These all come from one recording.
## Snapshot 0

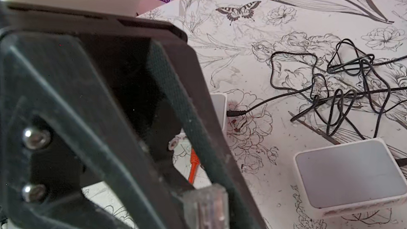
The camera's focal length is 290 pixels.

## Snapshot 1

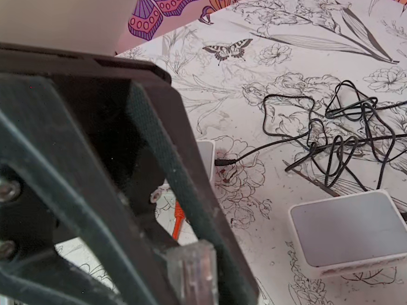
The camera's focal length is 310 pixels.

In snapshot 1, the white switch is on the right.
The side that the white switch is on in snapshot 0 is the right.
